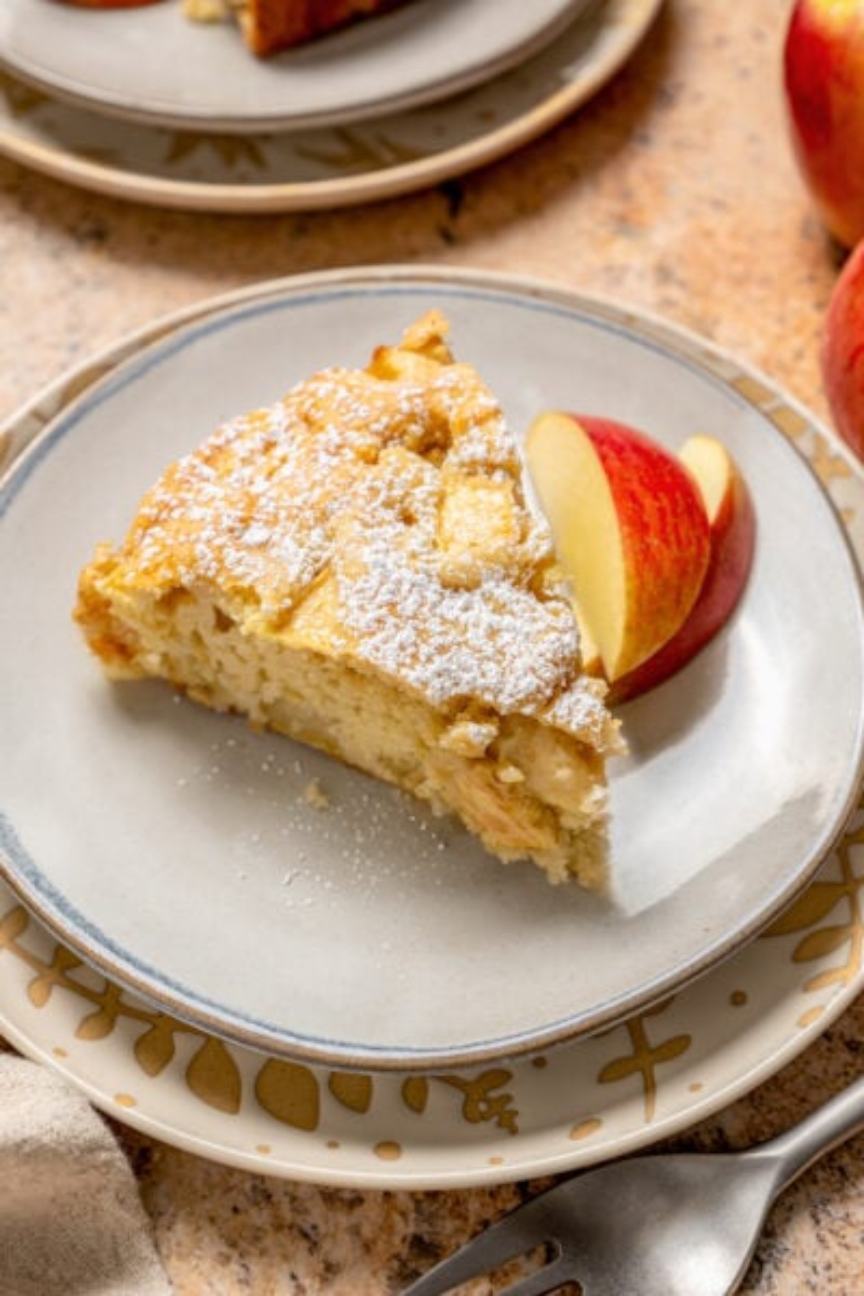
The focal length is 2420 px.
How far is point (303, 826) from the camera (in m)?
0.51
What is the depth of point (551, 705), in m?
0.48
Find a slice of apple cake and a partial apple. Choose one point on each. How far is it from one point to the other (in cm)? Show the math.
Slice of apple cake: at (374, 601), depth ≈ 49.0 cm
Partial apple: at (621, 530), depth ≈ 51.2 cm
Gap in the image plane ≈ 5.4 cm
Depth gap = 51.2 - 49.0 = 2.2 cm
Total distance = sqrt(gap in the image plane^2 + depth gap^2) = sqrt(5.4^2 + 2.2^2) = 5.8 cm
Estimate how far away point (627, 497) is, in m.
0.51
